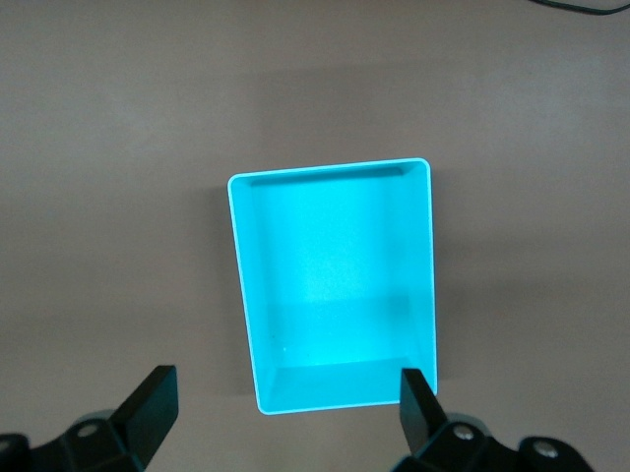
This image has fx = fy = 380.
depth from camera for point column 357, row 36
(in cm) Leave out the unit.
50.6

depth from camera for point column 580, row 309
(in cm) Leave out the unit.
57.0

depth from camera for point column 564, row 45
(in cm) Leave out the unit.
50.8

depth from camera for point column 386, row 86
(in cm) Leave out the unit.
51.7

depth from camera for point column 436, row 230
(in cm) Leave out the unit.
55.0

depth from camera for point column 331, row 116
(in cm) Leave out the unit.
52.3

